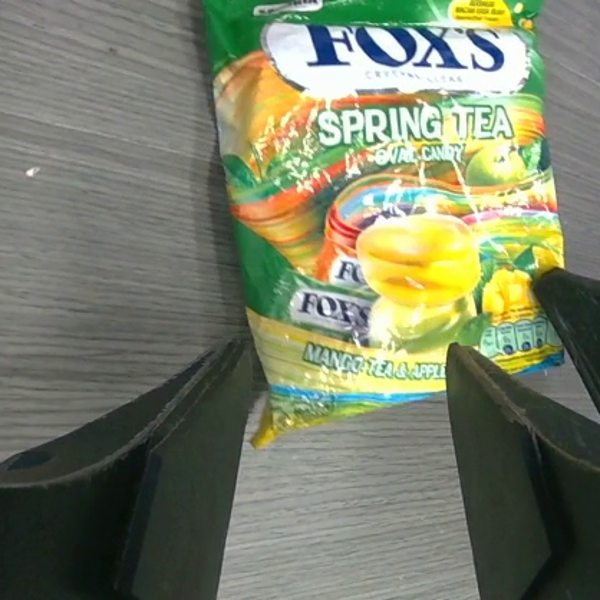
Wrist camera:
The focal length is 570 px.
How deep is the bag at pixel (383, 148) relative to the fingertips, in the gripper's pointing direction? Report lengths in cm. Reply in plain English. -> Depth-wise, along the approach, the bag at pixel (383, 148) lies in front of the fingers by 6.9 cm.
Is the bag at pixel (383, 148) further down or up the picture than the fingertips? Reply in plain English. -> The bag at pixel (383, 148) is further up in the picture.
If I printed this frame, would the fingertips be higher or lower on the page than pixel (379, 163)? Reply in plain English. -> In the frame, the fingertips appear lower than pixel (379, 163).
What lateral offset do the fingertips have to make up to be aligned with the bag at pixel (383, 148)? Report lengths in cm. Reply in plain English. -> The lateral shift required before the jaws line up with the bag at pixel (383, 148) is 1.2 cm right.
